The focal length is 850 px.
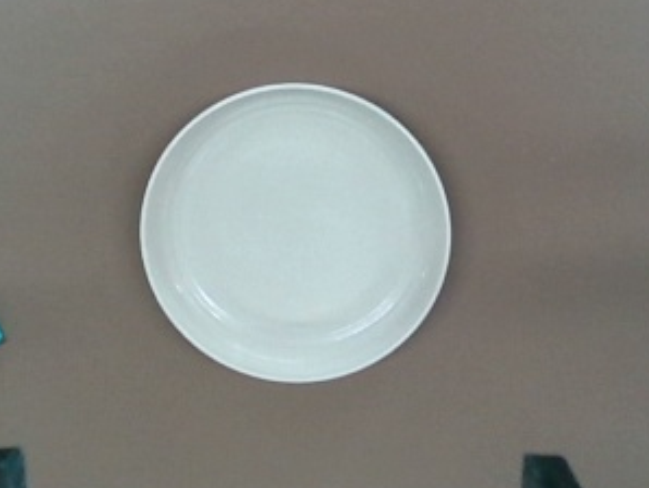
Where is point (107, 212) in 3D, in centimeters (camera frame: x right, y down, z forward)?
(-14.5, -2.2, 56.9)

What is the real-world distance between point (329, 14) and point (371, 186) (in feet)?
0.372

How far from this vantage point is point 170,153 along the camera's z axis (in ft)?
1.728

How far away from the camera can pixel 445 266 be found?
0.545 metres

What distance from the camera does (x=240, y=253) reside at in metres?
0.567

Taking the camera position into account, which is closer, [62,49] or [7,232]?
[62,49]

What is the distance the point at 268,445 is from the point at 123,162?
226 millimetres

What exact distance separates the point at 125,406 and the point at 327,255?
185mm

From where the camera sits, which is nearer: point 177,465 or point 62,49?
point 62,49

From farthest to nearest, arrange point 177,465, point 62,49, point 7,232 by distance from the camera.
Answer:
1. point 177,465
2. point 7,232
3. point 62,49

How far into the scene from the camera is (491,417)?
23.66 inches

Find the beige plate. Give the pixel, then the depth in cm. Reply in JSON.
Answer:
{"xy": [297, 232], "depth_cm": 56.1}

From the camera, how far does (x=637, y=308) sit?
22.57 inches

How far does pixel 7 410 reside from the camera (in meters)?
0.616

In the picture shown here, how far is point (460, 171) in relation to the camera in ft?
1.805

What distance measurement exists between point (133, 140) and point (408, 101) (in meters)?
0.182

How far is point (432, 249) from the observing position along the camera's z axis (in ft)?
1.796

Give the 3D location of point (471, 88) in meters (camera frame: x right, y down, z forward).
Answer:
(0.094, -0.100, 0.534)
